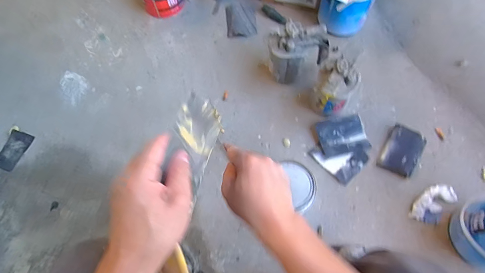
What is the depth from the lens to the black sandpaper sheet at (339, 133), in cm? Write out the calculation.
Opposite edges: (318, 141), (365, 131)
Real span parallel to the image plane ~ 13.9 cm
Span in the image = sqrt((365 - 318)**2 + (141 - 131)**2) = 48 px
Focal length ~ 290 px
Depth = focal length * real span / span in the image = 290 * 13.9 / 48 = 84.0 cm
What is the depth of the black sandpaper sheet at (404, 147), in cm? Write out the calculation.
Opposite edges: (411, 129), (393, 172)
Real span parallel to the image plane ~ 13.1 cm
Span in the image = sqrt((411 - 393)**2 + (172 - 129)**2) = 47 px
Depth = focal length * real span / span in the image = 290 * 13.1 / 47 = 80.8 cm
